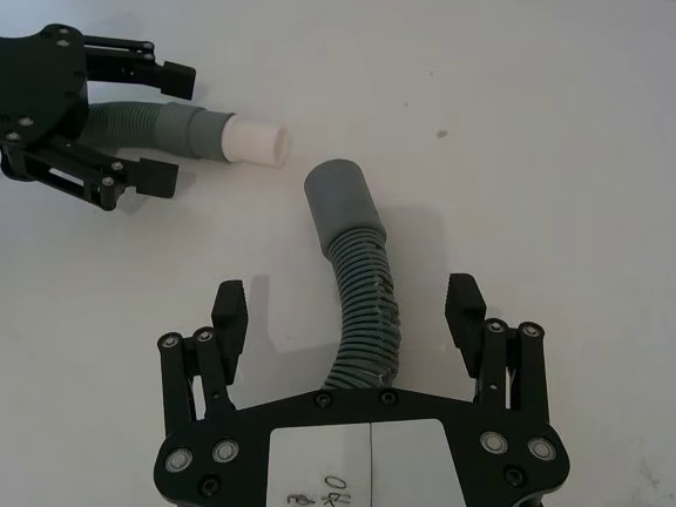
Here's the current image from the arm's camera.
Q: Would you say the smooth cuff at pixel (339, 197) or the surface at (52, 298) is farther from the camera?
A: The surface at (52, 298).
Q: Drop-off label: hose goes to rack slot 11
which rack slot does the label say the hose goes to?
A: Slot 11
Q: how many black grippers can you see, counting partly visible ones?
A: There are two black grippers in view.
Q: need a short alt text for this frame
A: Two black grippers with ribbed hoses on a white surface
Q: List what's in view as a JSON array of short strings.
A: ["black gripper at the bottom", "black gripper at the upper left", "ribbed grey-green hose with grey cuff", "ribbed hose with white end piece", "white surface"]
